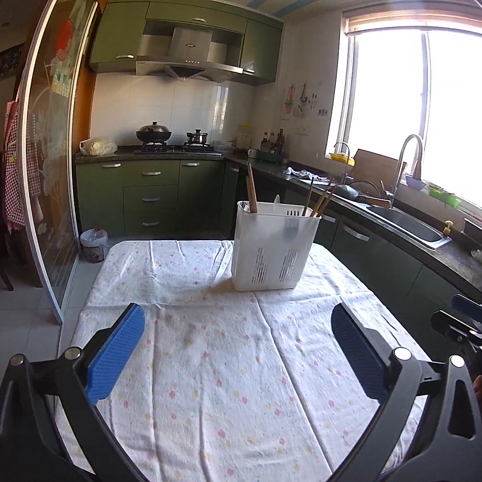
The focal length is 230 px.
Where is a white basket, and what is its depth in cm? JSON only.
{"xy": [275, 238], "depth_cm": 37.9}
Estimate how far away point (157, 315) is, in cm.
33.6
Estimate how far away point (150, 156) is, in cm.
160.3
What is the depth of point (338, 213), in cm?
86.4
